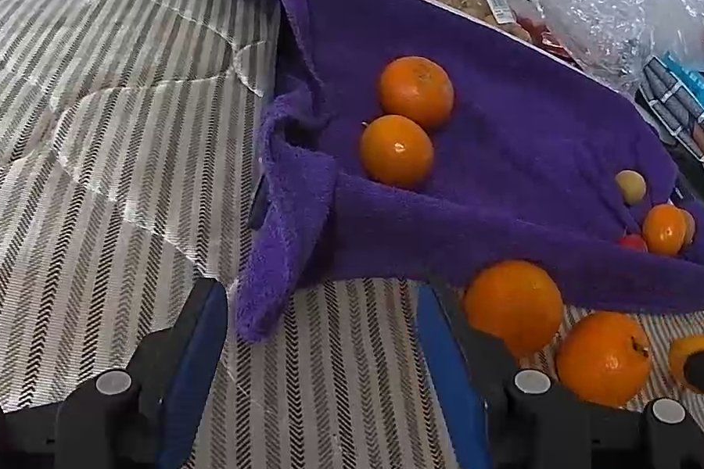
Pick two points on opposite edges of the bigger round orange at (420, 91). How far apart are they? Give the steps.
Physical size: about 4.1 cm
Opposite edges: (380, 74), (453, 105)
Size in the image = sqrt((453 - 380)^2 + (105 - 74)^2) = 79 px
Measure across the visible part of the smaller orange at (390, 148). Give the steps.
Physical size: about 3.2 cm
Opposite edges: (360, 143), (432, 157)
Size in the image = sqrt((432 - 360)^2 + (157 - 143)^2) = 73 px
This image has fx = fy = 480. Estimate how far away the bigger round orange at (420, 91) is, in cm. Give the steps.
Distance = focal length * physical size / size in the image = 480 * 4.1 / 79 = 24.9 cm
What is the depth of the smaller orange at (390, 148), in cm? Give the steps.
Distance = focal length * physical size / size in the image = 480 * 3.2 / 73 = 21.0 cm
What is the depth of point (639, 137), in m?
0.349
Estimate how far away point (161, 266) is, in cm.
15.2
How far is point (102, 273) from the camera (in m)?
0.140
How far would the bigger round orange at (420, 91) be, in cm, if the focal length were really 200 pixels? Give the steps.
Distance = focal length * physical size / size in the image = 200 * 4.1 / 79 = 10.4 cm
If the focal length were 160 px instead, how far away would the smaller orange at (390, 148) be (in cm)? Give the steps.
Distance = focal length * physical size / size in the image = 160 * 3.2 / 73 = 7.0 cm
